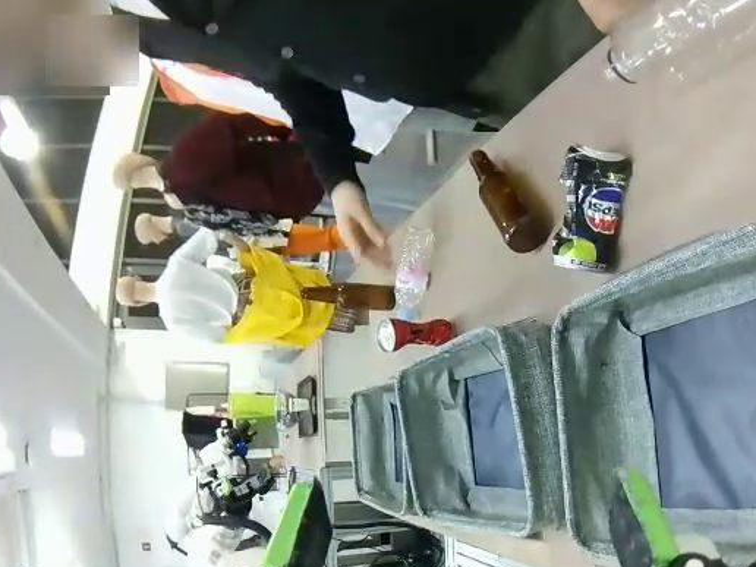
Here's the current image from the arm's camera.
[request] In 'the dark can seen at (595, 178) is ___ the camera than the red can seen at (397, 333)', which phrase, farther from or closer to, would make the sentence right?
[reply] Closer to
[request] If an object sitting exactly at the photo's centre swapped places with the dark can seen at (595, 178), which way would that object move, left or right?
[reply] Right
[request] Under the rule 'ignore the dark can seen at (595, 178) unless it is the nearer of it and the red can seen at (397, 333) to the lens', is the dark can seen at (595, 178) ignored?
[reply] No
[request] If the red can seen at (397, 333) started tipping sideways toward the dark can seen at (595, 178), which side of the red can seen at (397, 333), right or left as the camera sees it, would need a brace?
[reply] Right
